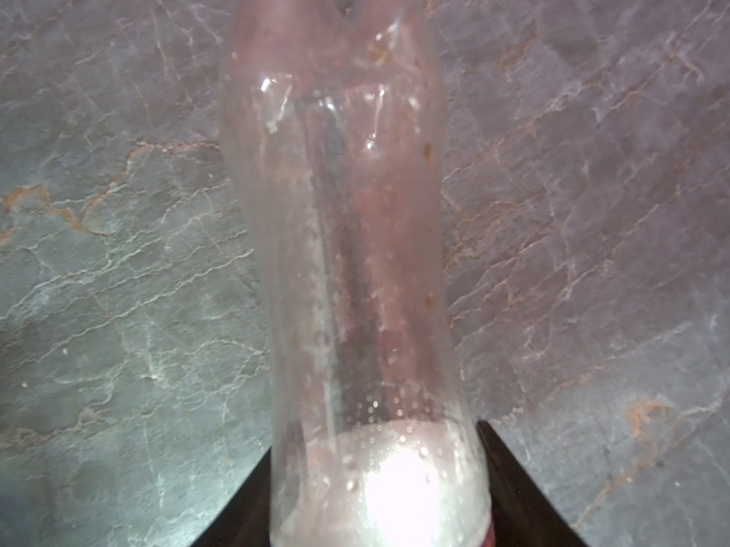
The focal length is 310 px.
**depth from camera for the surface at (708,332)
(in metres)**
0.120 m.

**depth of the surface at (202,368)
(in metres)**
0.123 m.

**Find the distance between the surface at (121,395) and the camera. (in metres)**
0.124 m.

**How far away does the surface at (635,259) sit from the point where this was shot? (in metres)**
0.121 m.

